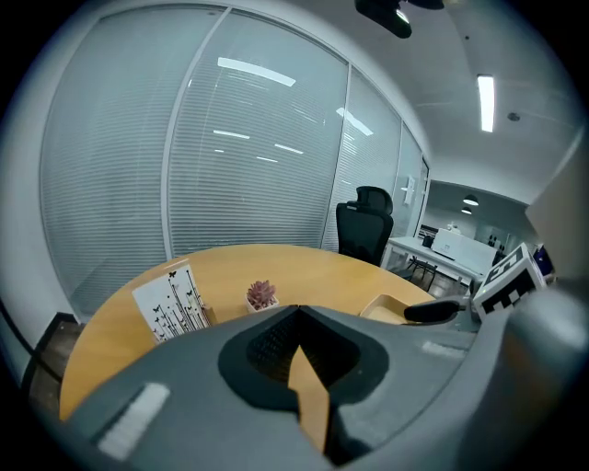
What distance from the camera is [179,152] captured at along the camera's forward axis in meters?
0.498

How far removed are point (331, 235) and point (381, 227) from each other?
0.502 meters

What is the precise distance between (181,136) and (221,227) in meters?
0.528

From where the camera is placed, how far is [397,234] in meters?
1.970

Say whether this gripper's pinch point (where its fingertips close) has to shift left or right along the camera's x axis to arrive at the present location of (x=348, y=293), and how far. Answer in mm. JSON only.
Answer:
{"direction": "right", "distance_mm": 144}

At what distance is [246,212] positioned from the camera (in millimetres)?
771

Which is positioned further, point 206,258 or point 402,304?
point 206,258

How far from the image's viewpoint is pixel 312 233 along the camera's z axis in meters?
1.057

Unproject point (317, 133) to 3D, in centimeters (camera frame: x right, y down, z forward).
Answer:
(14.1, -70.4, 80.3)

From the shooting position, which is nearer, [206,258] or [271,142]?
[206,258]

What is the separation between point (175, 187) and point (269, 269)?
2.101ft

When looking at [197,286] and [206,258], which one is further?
[206,258]

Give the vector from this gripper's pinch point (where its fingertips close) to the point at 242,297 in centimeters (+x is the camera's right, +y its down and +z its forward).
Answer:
(-13.4, 8.7, 19.1)

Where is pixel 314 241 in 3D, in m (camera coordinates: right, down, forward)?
(0.144, 0.027, 1.093)

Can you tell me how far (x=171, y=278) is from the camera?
14.2 cm

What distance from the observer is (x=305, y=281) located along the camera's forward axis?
0.412 metres

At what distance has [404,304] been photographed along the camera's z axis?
27.7 cm

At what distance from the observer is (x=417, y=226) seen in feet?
8.463

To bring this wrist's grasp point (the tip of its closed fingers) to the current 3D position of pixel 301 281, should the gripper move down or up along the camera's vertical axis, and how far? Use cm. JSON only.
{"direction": "down", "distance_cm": 8.0}

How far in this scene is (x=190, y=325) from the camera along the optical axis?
0.156 meters

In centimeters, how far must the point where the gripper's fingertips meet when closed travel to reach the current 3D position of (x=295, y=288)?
27.7

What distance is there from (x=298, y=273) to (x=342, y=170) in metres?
0.916

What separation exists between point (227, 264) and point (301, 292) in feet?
0.855

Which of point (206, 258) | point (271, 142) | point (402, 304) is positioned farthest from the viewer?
point (271, 142)

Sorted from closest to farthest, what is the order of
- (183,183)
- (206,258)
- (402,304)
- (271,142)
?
(402,304) < (206,258) < (183,183) < (271,142)

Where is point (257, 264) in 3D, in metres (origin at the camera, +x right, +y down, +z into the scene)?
(-0.136, 0.092, 0.471)

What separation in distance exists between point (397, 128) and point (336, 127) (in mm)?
1140
